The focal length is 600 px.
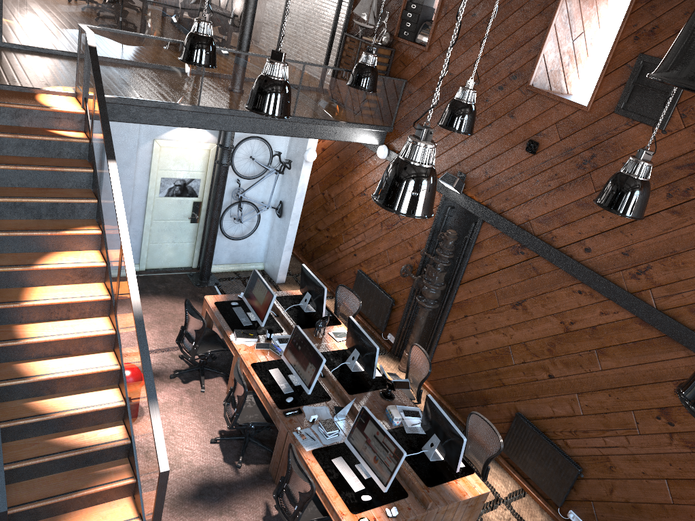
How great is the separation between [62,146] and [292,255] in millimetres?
6100

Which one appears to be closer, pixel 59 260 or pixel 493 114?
pixel 59 260

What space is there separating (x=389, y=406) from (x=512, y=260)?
241cm

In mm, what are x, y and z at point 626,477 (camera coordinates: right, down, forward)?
(3001, 2338, 6468)

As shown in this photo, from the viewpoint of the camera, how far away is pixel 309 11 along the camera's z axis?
9745 millimetres

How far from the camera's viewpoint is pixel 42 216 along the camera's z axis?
5.91 meters

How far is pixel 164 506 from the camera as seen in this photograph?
236 inches

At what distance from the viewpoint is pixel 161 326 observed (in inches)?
342

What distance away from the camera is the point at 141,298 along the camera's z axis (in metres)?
9.19

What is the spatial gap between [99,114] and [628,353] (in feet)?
19.4

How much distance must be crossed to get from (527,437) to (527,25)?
5016 millimetres

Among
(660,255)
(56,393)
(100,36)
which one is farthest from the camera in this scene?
(100,36)

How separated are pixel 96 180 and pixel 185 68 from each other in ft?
6.39

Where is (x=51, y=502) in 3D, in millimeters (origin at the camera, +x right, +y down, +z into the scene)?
(-2452, 2007, 4993)

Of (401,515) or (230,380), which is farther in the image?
(230,380)

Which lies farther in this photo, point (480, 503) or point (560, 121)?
point (560, 121)

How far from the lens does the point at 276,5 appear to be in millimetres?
9405

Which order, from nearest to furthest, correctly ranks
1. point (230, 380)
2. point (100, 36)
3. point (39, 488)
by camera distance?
point (39, 488)
point (100, 36)
point (230, 380)

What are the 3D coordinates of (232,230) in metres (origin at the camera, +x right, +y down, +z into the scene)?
(-1.98, -0.52, 10.35)

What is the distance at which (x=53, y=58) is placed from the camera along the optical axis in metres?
7.88

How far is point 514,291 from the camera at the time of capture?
24.9 ft

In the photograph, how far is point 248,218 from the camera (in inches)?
397

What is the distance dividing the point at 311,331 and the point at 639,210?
4456 mm
